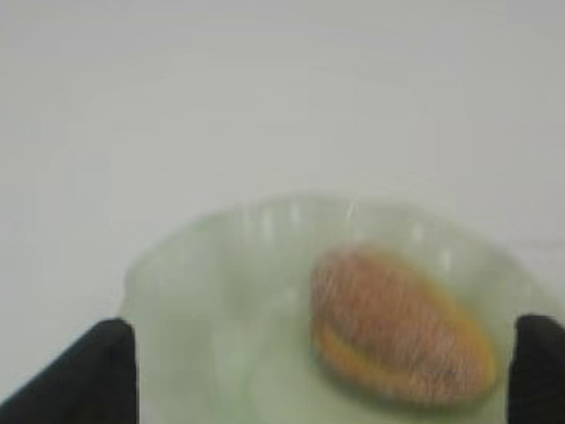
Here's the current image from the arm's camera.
(1) Can you tell how far the point at (409,266) is from the camera?
Solution: Somewhere near 39.1 cm.
(2) Is the distance from the camera to the plate seen at (217,367) greater than the distance to the point at (99,50)?
Solution: No.
(3) I want to know how far the point at (243,396) is from the camera.
Solution: Close to 38.9 cm.
(4) what depth is the point at (203,222) at
Solution: I'd say 41.5 cm.
(5) Tell me how far into the scene the point at (412,144) sits, measured from the camera.
Solution: Approximately 62.2 cm.
